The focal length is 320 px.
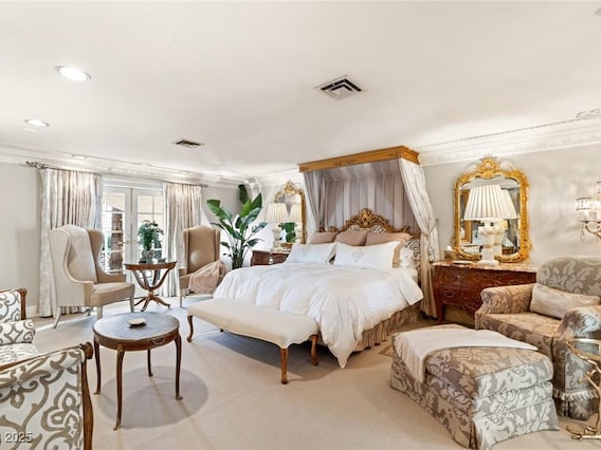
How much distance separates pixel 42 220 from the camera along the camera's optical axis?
4.72m

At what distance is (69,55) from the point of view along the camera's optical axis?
2102 mm

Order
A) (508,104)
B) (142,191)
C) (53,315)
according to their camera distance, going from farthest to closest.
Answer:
(142,191)
(53,315)
(508,104)

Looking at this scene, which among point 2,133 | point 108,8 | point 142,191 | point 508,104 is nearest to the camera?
point 108,8

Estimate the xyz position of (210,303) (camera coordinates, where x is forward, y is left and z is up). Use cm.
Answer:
(352, 97, -85)

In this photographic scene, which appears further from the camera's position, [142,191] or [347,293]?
[142,191]

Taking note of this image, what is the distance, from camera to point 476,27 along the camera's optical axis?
1.76 metres

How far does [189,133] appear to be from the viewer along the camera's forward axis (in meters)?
3.82

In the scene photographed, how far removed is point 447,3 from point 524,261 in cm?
334

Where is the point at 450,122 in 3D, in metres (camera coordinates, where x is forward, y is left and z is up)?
(3.36, -1.59, 1.09)

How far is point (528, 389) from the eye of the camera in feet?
6.37

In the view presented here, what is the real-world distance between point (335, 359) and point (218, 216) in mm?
3910

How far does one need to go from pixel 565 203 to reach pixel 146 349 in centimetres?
437

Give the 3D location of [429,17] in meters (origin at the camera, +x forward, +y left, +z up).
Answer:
(1.67, -0.68, 1.09)

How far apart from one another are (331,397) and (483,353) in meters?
1.12

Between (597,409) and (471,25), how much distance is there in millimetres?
2628

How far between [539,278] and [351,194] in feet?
9.38

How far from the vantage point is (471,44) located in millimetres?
1916

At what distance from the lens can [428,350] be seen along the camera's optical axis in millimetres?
2173

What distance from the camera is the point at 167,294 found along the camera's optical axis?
607cm

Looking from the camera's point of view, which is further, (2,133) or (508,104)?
(2,133)

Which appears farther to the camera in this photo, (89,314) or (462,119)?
(89,314)

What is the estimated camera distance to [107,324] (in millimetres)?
2494
